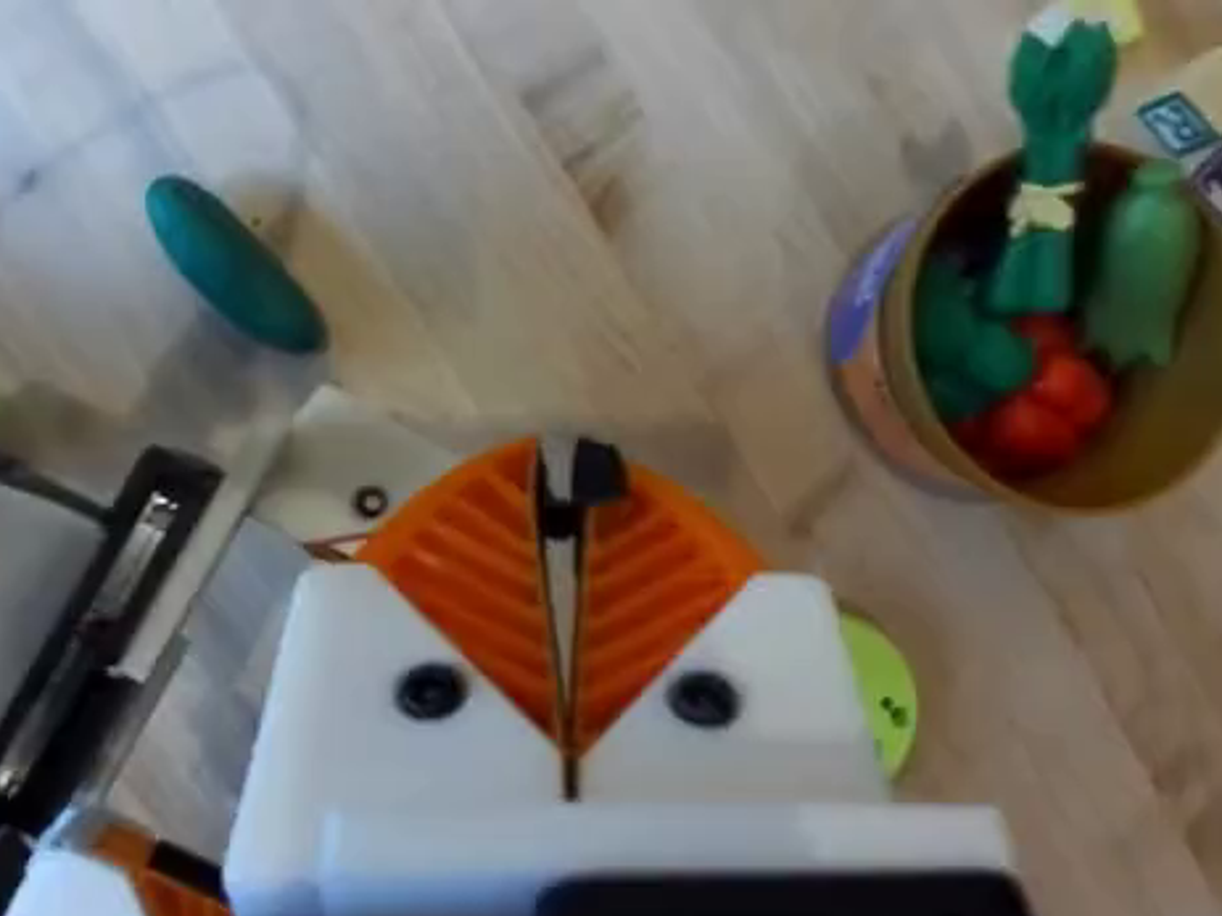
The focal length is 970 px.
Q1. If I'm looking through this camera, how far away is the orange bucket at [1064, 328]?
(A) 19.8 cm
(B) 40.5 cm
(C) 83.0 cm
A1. (B)

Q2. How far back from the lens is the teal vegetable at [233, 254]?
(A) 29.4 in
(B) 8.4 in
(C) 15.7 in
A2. (C)

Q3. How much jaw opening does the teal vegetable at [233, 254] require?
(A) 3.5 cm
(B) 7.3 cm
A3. (A)

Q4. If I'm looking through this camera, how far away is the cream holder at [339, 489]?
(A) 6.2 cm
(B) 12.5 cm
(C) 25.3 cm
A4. (C)

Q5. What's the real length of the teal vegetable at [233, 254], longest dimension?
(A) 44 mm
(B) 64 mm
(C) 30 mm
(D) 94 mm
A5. (D)

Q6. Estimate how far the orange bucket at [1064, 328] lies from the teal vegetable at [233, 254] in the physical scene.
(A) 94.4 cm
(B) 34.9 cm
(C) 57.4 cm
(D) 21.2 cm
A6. (B)

